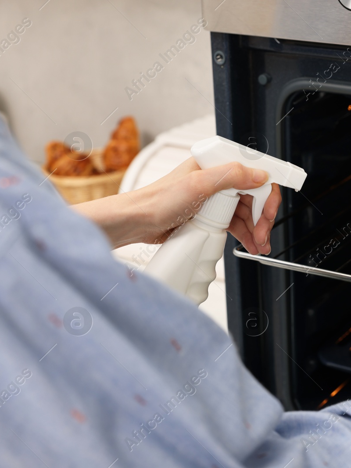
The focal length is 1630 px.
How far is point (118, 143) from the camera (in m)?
2.343
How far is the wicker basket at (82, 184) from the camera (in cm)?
223.0
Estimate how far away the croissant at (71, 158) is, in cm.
232.5
